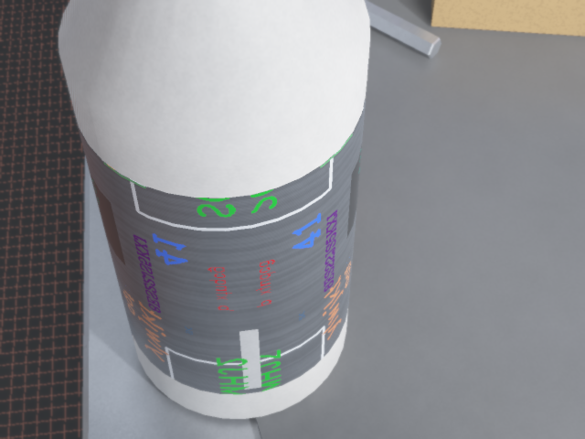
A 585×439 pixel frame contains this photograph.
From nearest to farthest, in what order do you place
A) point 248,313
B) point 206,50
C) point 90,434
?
point 206,50
point 248,313
point 90,434

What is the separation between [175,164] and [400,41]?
0.193 metres

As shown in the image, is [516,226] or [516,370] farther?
[516,226]

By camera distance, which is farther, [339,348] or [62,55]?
[339,348]

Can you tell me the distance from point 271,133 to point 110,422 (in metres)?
0.128

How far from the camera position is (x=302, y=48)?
18.2 centimetres

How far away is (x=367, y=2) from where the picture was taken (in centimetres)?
37.0

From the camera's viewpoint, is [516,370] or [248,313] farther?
[516,370]

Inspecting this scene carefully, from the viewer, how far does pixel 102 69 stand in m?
0.185

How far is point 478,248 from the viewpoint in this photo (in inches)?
12.26

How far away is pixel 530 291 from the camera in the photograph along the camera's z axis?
0.302m

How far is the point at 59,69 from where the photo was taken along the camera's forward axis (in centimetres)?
128.7

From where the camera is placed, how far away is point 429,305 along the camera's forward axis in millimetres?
299

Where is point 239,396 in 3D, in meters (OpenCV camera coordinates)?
(-0.014, 0.048, 0.265)

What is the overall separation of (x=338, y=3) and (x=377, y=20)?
180mm

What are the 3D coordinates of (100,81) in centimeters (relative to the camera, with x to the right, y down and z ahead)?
(-3.6, -2.6, 18.6)

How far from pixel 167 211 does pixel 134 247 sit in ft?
0.075

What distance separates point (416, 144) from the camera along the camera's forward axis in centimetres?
33.8

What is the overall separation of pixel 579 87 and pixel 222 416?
178 millimetres

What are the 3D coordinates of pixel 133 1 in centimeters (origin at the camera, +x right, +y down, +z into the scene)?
(-2.8, -3.9, 17.7)

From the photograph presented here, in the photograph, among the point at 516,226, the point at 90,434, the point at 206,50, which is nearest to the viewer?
the point at 206,50

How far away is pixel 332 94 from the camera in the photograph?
7.45 inches

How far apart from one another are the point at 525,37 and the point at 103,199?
0.683ft
